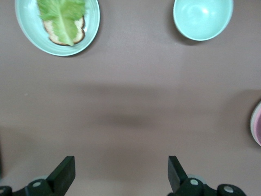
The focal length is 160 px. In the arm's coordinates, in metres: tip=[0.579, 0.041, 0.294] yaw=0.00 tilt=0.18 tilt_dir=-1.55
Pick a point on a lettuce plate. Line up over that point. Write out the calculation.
Lettuce plate: pixel (92, 24)
Where the gripper would land: (127, 93)
Offset right in the image ≈ -0.085 m
Offset up in the image ≈ 0.183 m
Image right, in the arm's axes = (cos(yaw), sin(yaw)) = (cos(0.00), sin(0.00)) = (1.000, 0.000)
Image up, in the arm's axes = (-sin(yaw), cos(yaw)) = (0.000, 1.000)
Move = offset right · image right + offset up · image up = -0.085 · (1.000, 0.000) + 0.183 · (0.000, 1.000) = (-0.085, 0.183) m
New position = tip + move = (0.579, 0.041) + (-0.085, 0.183) = (0.494, 0.224) m
Length of the move = √((-0.085)² + 0.183²) = 0.202 m
Lined up before moving (within 0.02 m)? 0.202 ≥ 0.02, so no
